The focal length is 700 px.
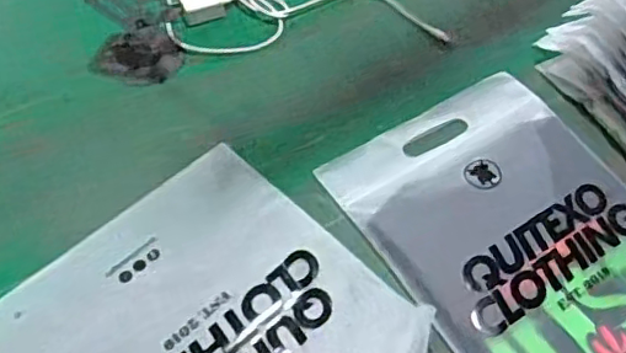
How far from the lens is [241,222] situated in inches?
25.85

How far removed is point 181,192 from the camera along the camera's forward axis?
2.228 feet

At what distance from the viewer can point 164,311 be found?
2.020 feet

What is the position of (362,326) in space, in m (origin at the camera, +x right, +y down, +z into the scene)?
(0.043, 0.124, 0.595)

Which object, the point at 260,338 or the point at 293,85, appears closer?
the point at 260,338

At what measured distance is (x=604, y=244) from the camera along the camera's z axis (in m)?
0.608

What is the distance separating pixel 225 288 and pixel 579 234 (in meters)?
0.315

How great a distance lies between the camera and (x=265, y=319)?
0.605m

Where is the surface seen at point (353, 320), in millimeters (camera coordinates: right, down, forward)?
(37, 119, 599)

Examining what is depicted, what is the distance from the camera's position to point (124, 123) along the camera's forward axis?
2.410ft

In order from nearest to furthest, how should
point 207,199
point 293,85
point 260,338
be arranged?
point 260,338 → point 207,199 → point 293,85

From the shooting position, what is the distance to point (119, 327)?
2.004 feet

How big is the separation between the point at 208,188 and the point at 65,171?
0.137m

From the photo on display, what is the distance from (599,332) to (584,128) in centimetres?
22.5

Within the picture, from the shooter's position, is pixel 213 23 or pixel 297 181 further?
pixel 213 23

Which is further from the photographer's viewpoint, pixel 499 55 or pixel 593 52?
pixel 499 55

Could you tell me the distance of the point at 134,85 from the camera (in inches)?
30.01

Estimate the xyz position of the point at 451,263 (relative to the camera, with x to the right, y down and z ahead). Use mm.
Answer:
(123, 77, 610)

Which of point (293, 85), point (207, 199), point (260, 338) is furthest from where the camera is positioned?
point (293, 85)

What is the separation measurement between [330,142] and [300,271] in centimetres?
14.1

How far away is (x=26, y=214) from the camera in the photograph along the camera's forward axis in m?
0.693

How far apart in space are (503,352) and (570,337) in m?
0.058

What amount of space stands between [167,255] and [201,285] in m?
0.043
